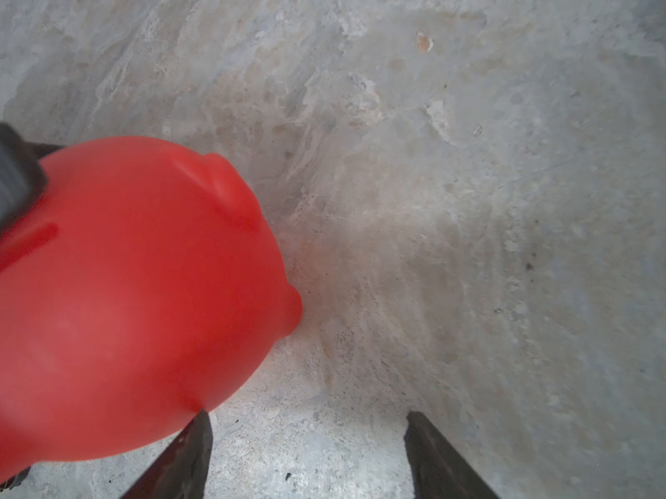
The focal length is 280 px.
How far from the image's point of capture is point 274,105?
17.9cm

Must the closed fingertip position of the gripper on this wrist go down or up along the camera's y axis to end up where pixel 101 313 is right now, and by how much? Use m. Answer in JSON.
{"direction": "up", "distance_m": 0.040}

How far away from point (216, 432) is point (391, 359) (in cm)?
10.5

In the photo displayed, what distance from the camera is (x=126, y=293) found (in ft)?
0.234

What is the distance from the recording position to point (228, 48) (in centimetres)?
19.7

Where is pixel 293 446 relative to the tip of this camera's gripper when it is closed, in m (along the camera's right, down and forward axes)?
(-0.012, 0.039, 0.045)

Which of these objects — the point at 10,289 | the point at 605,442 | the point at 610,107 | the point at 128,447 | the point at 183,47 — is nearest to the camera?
the point at 10,289

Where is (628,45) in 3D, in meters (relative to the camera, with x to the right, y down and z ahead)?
(0.126, -0.081, 0.138)

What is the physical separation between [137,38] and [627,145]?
1.055 ft

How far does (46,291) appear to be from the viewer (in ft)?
0.208

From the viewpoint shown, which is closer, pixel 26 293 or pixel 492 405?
pixel 26 293

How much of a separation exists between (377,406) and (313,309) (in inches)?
2.10

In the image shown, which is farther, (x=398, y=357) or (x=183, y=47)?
(x=183, y=47)

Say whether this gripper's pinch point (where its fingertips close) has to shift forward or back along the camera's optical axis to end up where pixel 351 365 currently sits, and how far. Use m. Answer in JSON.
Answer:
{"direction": "forward", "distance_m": 0.047}

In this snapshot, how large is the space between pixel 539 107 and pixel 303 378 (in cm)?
16.6

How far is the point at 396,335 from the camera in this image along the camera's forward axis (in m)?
0.137

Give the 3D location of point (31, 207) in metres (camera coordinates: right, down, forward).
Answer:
(-0.077, -0.010, 0.065)

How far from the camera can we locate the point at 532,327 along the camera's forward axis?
0.126 meters

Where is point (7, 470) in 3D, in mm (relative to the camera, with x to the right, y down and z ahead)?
(-89, 56, 65)

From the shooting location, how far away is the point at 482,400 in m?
0.124

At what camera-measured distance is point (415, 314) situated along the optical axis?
0.137 m

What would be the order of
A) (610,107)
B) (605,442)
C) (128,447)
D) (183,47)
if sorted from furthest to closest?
1. (183,47)
2. (610,107)
3. (605,442)
4. (128,447)

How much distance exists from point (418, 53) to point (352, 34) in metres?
0.041

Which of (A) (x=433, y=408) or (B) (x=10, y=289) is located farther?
(A) (x=433, y=408)

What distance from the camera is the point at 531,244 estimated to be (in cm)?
13.2

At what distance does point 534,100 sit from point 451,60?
0.144 ft

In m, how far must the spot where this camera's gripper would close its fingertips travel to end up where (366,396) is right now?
0.050
